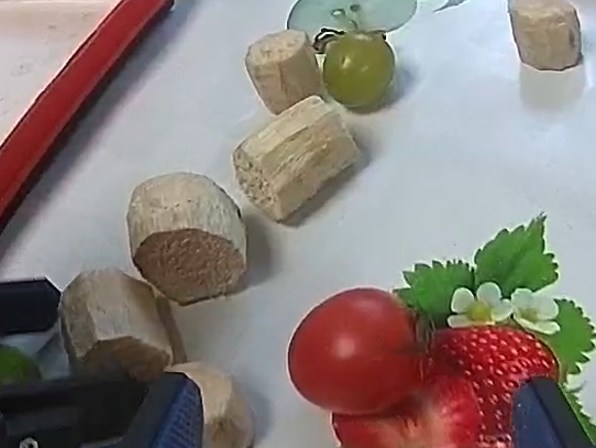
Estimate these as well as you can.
Were both items moved onto the same ray from the camera without changing their distances, which would be the occluder, the red tomato at 356,351 or the green grape at 356,58?
the red tomato
With only the camera's flash lighting them and equally reflective surfaces, which should I tell someone will look brighter, the red tomato at 356,351 or the green grape at 356,58?
the red tomato
